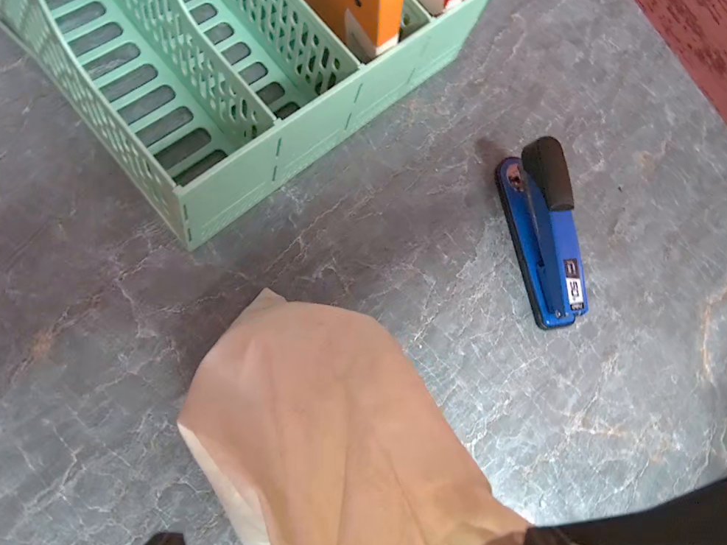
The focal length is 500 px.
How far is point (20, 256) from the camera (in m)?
0.355
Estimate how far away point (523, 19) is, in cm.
55.5
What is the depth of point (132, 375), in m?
0.350
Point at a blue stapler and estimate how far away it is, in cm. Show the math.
Position in the image: (533, 178)
Opposite edges: (512, 242), (574, 226)
Apparent span = sqrt((574 - 512)^2 + (242 - 226)^2) = 64 px
Physical span ≈ 5.4 cm
Depth = focal length * physical span / apparent span = 500 * 5.4 / 64 = 42.2 cm
